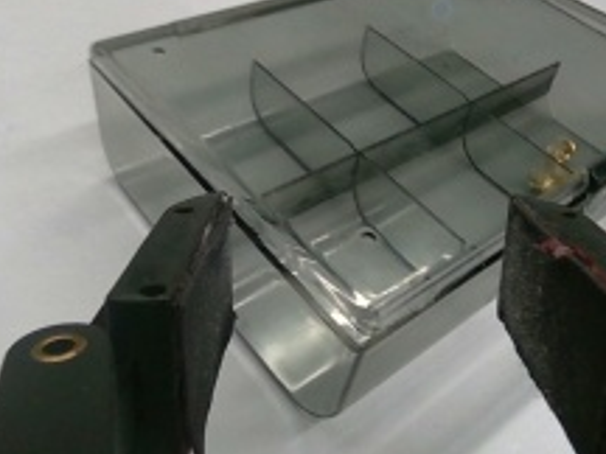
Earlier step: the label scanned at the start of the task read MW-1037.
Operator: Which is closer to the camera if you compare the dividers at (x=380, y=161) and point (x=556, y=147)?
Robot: The dividers at (x=380, y=161), I think.
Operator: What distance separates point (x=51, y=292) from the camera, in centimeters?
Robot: Roughly 17.9 cm from the viewpoint.
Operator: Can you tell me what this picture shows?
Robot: Two dark gripper jaws are open in front of a see-through grey plastic box with dividers and a small gold-coloured item, on a white surface.
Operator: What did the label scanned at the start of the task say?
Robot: The scanned label read MW-1037.
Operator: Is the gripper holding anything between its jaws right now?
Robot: No, the jaws are open and not gripping anything.
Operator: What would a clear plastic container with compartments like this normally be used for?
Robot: Storing and sorting small items
